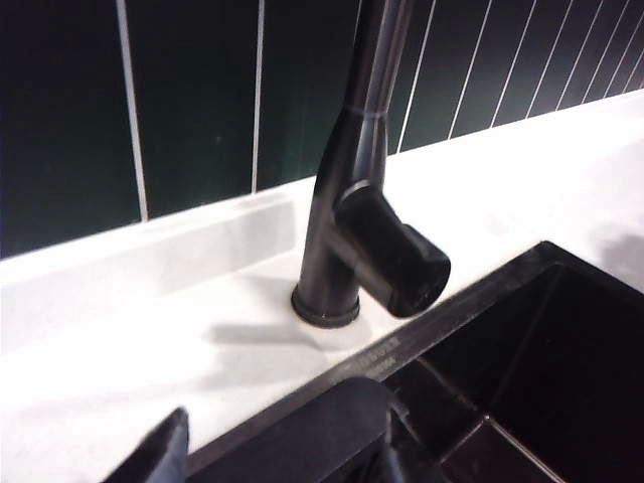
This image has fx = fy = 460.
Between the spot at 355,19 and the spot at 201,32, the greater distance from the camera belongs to the spot at 355,19.
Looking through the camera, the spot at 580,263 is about 16 inches away.
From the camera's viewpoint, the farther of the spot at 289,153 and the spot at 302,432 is the spot at 289,153.
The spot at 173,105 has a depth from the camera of 10 inches.
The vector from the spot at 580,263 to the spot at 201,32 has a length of 14 inches.
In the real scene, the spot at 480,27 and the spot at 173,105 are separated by 11 inches, point to point.
